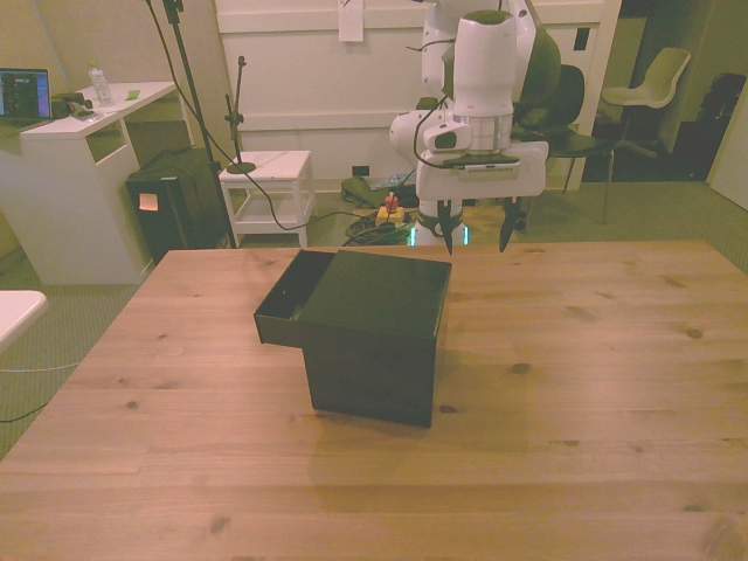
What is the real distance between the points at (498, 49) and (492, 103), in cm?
6.5
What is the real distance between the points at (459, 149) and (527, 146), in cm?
10.5
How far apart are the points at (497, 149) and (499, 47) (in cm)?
12.9
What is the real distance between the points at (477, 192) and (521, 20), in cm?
28.7
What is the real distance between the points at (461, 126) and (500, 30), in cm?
12.6
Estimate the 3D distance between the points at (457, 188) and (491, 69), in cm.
17.1
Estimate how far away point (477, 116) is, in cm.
62.8
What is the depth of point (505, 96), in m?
0.623
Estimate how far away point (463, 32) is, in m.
0.601
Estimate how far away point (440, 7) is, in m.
0.824
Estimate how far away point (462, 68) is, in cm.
61.5
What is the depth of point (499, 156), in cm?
67.0
